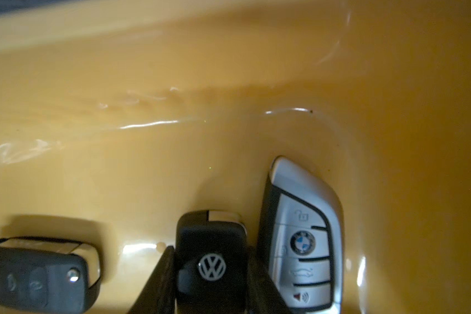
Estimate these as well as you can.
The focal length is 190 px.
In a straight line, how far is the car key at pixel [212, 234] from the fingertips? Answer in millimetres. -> 26
